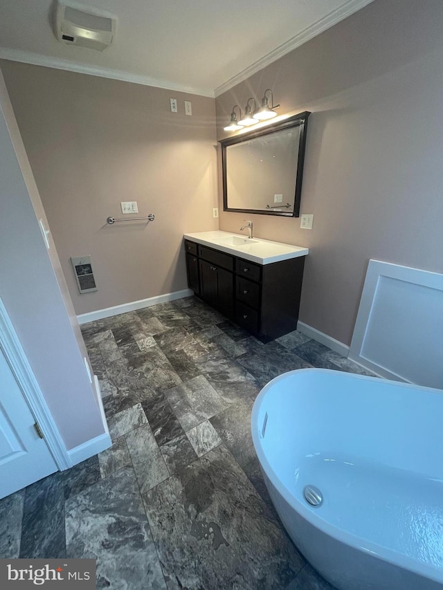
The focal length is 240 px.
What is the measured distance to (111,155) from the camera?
242 centimetres

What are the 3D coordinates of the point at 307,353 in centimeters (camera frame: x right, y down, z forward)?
(77, 52, 212)

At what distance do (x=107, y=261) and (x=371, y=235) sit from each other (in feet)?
8.37

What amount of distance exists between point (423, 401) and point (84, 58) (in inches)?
133

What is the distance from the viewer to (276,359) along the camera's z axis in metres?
2.07

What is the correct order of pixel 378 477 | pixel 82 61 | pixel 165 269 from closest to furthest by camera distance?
pixel 378 477
pixel 82 61
pixel 165 269

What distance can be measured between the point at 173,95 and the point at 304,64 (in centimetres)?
141

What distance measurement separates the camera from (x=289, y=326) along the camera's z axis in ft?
7.88

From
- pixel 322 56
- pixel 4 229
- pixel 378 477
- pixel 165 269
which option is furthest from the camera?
pixel 165 269

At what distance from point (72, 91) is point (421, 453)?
3.60 meters

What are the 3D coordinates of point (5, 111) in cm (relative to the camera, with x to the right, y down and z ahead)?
(-95, -81, 105)

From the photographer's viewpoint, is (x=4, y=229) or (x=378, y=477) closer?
(x=4, y=229)

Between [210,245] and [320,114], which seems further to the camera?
[210,245]

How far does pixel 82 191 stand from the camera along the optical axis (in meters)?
2.38

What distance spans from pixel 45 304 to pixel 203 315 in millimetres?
1933

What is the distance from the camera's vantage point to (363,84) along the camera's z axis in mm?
1519

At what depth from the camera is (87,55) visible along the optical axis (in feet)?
6.43

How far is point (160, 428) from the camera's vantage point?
1.50 m

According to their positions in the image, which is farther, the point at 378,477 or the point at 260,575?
the point at 378,477

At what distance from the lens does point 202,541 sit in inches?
39.1

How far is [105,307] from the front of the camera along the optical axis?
9.31 feet

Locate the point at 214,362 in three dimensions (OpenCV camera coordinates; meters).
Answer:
(-0.06, 0.59, 2.06)

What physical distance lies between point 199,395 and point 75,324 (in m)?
0.96
